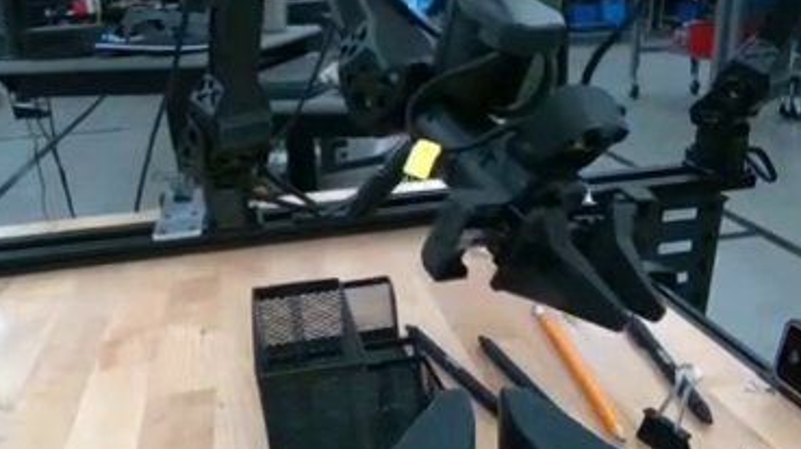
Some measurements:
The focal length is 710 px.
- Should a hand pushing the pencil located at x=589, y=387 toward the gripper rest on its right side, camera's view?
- Yes
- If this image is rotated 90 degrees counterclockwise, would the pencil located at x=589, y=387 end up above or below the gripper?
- Above
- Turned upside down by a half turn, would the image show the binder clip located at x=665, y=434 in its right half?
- No
